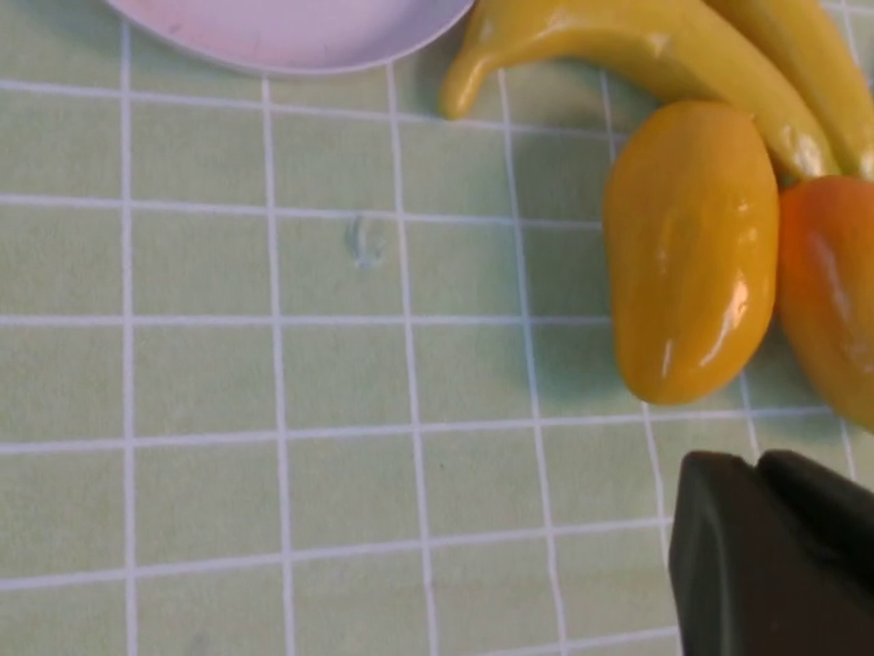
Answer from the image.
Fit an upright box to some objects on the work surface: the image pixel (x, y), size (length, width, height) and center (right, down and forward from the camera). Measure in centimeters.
yellow mango: [693, 201], [11.4, 5.5, 5.4], [9.0, -2.7, 31.3] cm

